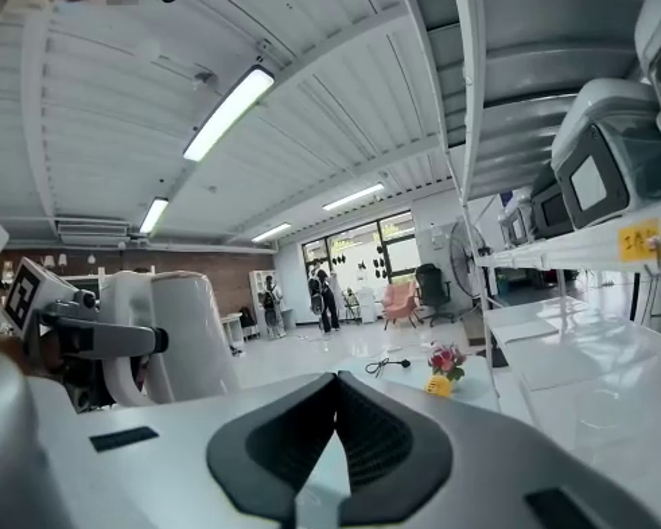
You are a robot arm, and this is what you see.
Operator: Depth estimate for the kettle at x=181, y=338, please. Answer in metres. Digits only.
Robot: 0.23
Operator: Could you estimate how much farther point x=428, y=295 is from the camera than point x=228, y=172? Answer in metres. Digits only.
Robot: 0.80
Operator: Tell me the distance from the viewpoint to point x=275, y=92. Answer in metres. Digits only.
Robot: 1.42
Operator: Determine whether point x=411, y=225 is positioned farther from the camera than point x=193, y=203.
Robot: Yes.
Operator: Report the depth value at point x=224, y=233. Answer in metres. Digits only.
Robot: 4.68
Operator: depth of point x=475, y=205
Answer in metres. Digits only.
Robot: 3.56
Operator: I'd like to know the distance between the kettle at x=181, y=338 and point x=224, y=233. Answer in metres. Digits only.
Robot: 5.14
Operator: dist point x=411, y=225 to point x=228, y=172? Answer in metres. Digits only.
Robot: 3.74
